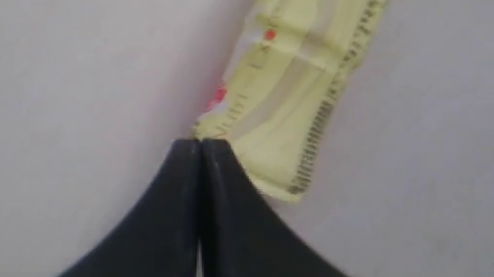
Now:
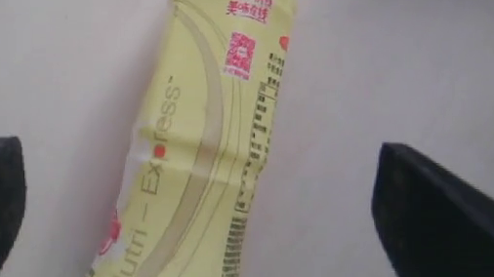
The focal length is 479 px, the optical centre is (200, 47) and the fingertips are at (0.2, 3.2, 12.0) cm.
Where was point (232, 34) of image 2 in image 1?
out of view
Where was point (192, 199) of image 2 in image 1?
[291, 77]
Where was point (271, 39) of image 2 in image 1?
out of view
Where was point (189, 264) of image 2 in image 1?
[280, 128]
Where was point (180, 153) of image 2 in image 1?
[288, 38]
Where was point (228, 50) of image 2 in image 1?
out of view
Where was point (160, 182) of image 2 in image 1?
[266, 60]
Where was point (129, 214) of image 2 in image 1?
[235, 82]
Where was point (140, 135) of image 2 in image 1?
[255, 20]
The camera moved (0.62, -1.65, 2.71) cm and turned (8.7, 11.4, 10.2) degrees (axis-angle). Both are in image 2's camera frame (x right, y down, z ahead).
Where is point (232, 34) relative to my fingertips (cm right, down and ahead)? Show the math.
Same point in image 1: out of view, so can't triangulate
Estimated depth ~ 20.3 cm
Right of the camera = (x - centre x) * depth / focal length = (232 - 200) * 20.3 / 479 = 1.4 cm
Down from the camera = (y - centre y) * depth / focal length = (34 - 47) * 20.3 / 479 = -0.6 cm
From the fingertips = (right, down, depth) - fingertips = (1.4, -0.6, 20.3) - (0.2, 3.2, 12.0) = (1.2, -3.8, 8.3) cm
Between the fingers? no
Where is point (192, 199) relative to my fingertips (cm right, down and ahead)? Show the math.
Same point in image 1: (291, 77)
Lens distortion: small
Corrected for the turn = (291, 77) rotated by (-8.7, -11.4, -10.2) degrees = (206, 142)
Shift in y = 142 - 199 = -57 px
Pixels from centre = 142 - 47 = 95 px
Depth = (focal length * move down - pixels from centre * move ahead) / shift = (479 * (-1.65) - 95 * 2.71) / (-57) = (-790.35 - 257.45) / (-57) = -1047.8 / (-57) = 18.4 cm
Right of the camera = (x - centre x) * depth / focal length = (192 - 200) * 18.4 / 479 = -0.3 cm
Down from the camera = (y - centre y) * depth / focal length = (199 - 47) * 18.4 / 479 = 5.8 cm
From the fingertips = (right, down, depth) - fingertips = (-0.3, 5.8, 18.4) - (0.2, 3.2, 12.0) = (-0.5, 2.6, 6.4) cm
Between the fingers? no
